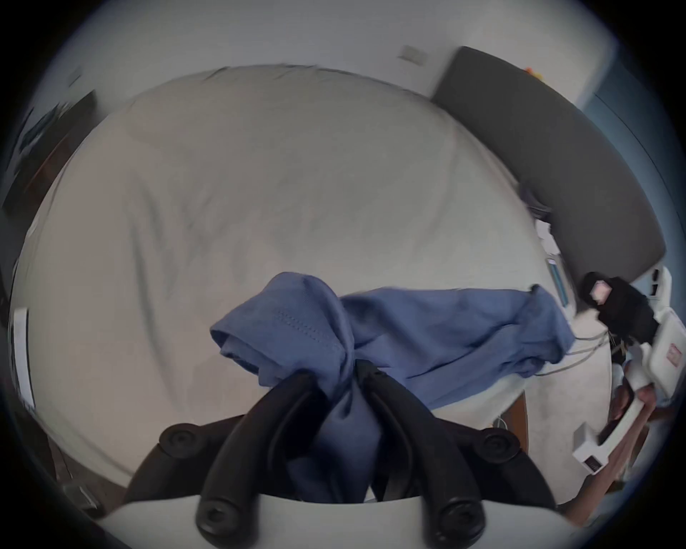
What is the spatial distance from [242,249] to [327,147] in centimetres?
27.3

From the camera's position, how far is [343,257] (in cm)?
24.9

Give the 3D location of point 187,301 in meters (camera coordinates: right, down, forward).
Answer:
(-0.171, 0.028, 0.180)

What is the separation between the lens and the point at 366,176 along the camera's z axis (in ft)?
1.10

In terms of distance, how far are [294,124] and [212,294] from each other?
41.9 centimetres

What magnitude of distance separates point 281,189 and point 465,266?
314mm

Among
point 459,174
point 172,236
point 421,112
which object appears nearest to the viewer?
point 172,236

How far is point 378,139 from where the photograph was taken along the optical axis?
420 mm

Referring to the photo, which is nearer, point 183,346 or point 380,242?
point 183,346

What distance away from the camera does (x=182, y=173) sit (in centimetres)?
25.2

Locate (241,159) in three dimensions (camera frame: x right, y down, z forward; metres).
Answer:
(-0.178, -0.203, 0.291)

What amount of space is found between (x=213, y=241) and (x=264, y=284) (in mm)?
92

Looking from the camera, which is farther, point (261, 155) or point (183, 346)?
point (261, 155)

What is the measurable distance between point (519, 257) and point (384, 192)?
36.1 cm

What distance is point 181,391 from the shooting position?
0.14 meters

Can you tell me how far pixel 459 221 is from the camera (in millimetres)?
345

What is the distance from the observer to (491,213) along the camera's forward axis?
406 millimetres

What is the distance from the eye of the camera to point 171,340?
0.16 m

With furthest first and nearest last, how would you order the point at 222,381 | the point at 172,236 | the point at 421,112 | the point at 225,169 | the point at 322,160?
the point at 421,112 → the point at 322,160 → the point at 225,169 → the point at 172,236 → the point at 222,381

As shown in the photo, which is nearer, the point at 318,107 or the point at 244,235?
the point at 244,235

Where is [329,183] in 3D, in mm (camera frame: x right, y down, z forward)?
(-21, -147, 303)

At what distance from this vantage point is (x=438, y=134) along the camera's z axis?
56.8 centimetres

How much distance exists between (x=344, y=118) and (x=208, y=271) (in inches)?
20.19
